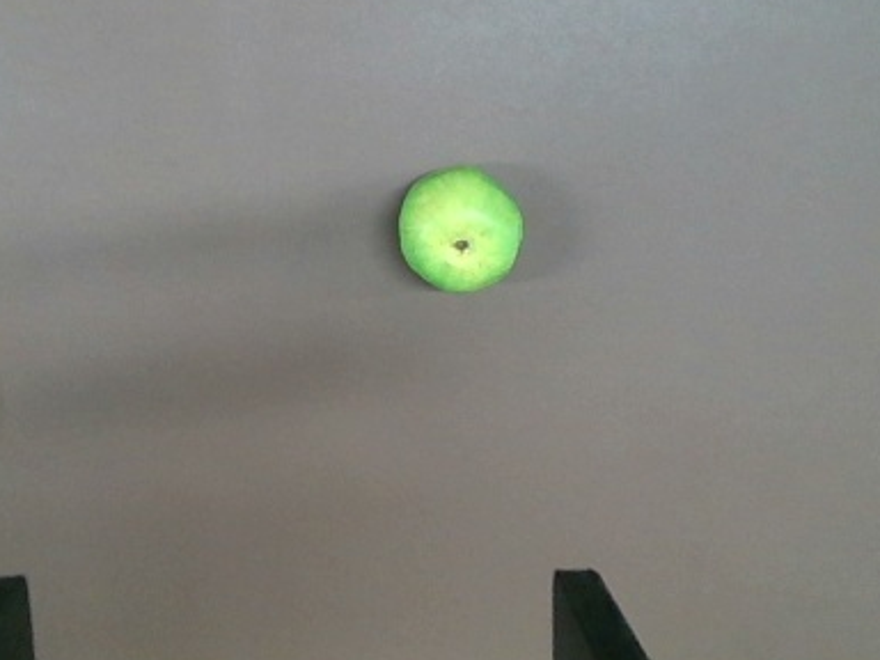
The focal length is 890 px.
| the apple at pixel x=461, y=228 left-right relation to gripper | Right |
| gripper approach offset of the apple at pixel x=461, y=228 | 0.374 metres |
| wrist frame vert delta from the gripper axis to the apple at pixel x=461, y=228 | 0.040 metres up |
